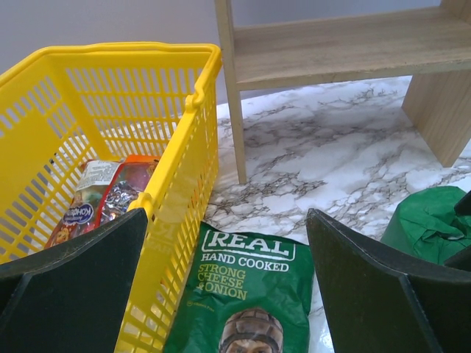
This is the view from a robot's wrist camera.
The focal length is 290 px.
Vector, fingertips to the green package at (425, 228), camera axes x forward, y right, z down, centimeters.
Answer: (18.3, 22.6, 3.8)
